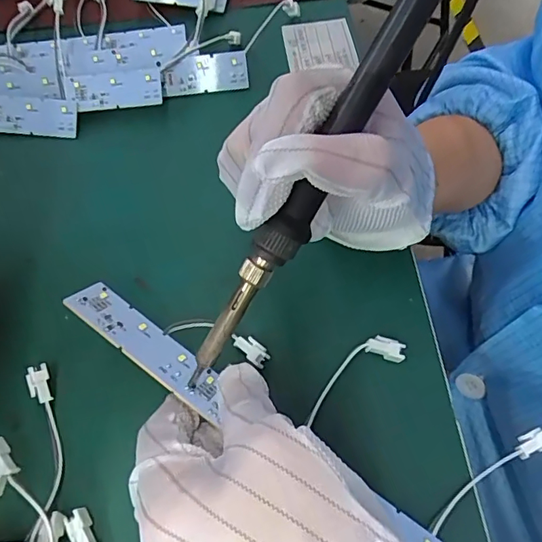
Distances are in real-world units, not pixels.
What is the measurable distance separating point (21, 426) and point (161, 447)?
0.107 meters

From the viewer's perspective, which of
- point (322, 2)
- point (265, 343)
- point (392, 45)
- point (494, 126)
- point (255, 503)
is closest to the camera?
point (255, 503)

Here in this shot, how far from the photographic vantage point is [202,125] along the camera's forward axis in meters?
0.353

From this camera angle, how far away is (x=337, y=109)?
18.3 cm

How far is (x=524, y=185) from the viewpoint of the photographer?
284 millimetres

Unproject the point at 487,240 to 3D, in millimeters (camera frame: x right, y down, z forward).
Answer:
(140, -20, 315)

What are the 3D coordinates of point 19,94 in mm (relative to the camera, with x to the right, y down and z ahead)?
(-171, -120, 330)

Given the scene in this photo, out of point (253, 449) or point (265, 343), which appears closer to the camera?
point (253, 449)

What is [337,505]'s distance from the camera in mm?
150

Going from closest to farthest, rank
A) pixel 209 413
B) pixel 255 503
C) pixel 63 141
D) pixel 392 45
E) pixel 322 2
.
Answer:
pixel 255 503, pixel 392 45, pixel 209 413, pixel 63 141, pixel 322 2

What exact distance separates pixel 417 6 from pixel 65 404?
0.788 feet

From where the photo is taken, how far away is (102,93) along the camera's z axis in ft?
1.072

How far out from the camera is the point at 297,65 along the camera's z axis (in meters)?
0.360

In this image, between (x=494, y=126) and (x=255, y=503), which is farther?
(x=494, y=126)

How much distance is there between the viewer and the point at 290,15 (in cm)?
37.2

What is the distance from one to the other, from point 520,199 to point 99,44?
12.04 inches

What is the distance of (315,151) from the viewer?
16.7 centimetres

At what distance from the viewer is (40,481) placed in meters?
0.231

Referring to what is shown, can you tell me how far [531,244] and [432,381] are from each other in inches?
4.05

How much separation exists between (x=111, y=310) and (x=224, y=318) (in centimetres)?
6.2

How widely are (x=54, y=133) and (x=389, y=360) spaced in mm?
262

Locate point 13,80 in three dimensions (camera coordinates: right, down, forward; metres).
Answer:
(-0.178, -0.132, 0.337)
